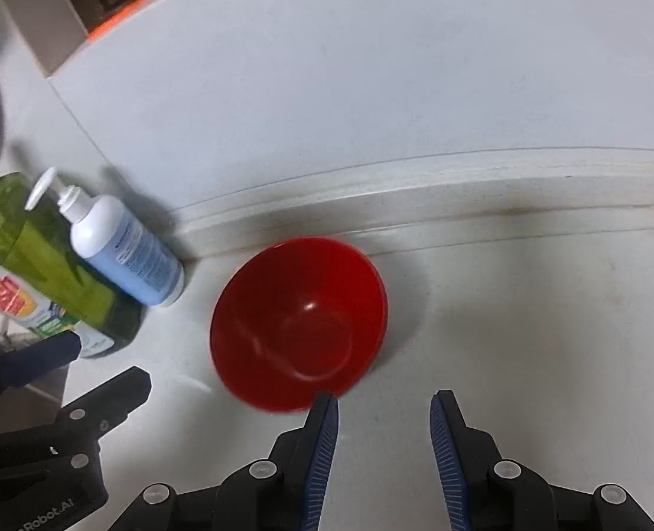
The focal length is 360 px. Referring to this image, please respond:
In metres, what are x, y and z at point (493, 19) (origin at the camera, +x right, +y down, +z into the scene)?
(0.090, -0.152, 0.164)

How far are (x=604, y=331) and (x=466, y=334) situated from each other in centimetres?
10.7

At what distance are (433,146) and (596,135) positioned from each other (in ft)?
0.446

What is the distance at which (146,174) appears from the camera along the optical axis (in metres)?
0.285

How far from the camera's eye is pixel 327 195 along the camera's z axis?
0.294 m

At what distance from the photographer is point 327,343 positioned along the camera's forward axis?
0.251 meters

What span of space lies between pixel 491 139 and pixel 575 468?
0.240 metres

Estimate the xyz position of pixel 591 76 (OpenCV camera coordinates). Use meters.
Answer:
(0.173, -0.139, 0.177)

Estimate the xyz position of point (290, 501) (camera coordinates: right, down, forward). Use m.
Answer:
(-0.010, 0.049, 0.065)

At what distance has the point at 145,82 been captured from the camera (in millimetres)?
211

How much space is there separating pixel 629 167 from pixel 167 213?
420mm

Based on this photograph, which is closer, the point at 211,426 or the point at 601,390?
the point at 601,390

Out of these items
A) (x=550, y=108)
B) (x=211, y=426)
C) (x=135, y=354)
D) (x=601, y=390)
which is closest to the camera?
(x=601, y=390)

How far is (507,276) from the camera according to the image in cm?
25.4

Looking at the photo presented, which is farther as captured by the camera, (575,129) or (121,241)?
(121,241)

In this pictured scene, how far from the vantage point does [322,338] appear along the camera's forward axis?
0.831 ft

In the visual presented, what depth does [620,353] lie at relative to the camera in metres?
0.191

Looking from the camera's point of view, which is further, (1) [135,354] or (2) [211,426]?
(1) [135,354]

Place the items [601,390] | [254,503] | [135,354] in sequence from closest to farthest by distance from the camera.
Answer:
[254,503] < [601,390] < [135,354]

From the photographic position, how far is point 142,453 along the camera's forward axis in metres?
0.262

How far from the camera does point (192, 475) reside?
0.239m

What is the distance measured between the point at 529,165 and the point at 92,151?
1.190ft

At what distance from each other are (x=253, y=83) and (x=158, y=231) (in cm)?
19.0
